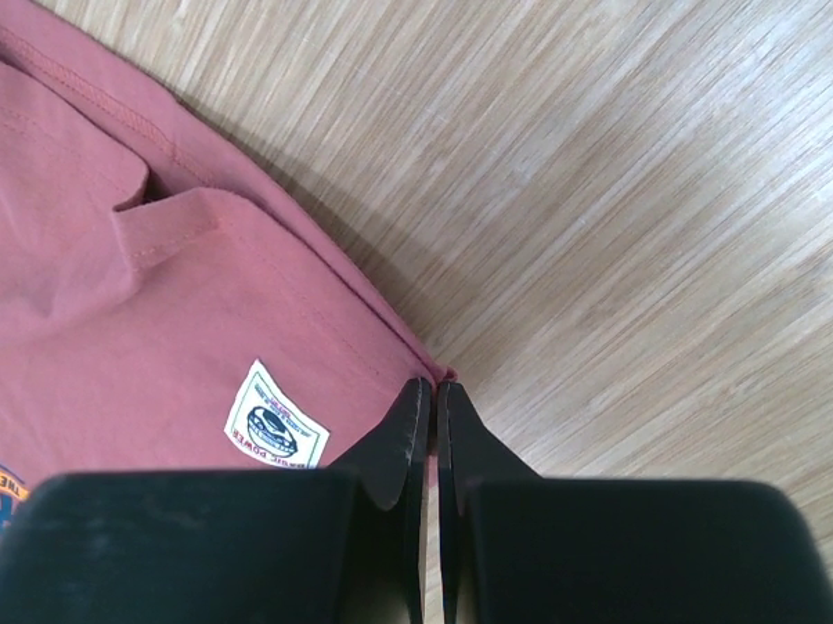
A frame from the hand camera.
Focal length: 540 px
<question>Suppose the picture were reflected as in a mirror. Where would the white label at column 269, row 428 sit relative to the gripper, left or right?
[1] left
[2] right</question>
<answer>2</answer>
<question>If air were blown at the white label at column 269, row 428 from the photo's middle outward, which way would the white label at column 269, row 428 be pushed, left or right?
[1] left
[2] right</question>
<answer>1</answer>
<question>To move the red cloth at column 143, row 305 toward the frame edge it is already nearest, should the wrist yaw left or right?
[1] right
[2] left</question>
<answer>1</answer>
